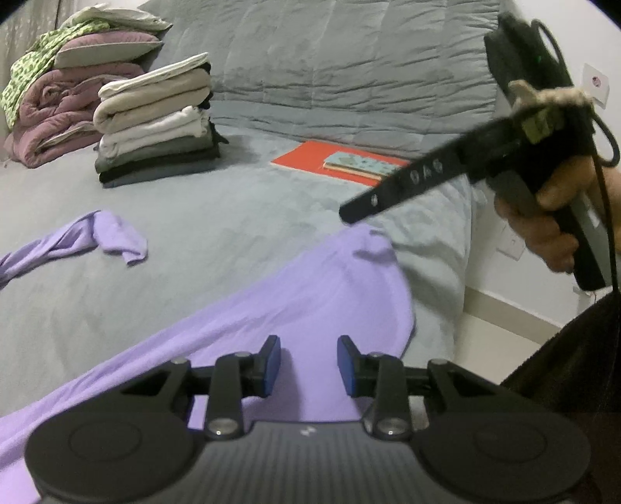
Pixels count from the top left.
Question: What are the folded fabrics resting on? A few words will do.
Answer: A grey padded bed or sofa

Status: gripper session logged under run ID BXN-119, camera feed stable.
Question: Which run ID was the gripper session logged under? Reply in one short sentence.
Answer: The session was logged under run ID BXN-119.

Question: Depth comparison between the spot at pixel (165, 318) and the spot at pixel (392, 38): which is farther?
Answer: The spot at pixel (392, 38).

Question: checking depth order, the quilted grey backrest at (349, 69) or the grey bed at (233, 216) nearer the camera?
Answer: The grey bed.

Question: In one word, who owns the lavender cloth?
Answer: Unknown

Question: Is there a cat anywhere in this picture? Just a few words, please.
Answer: No, no cat.

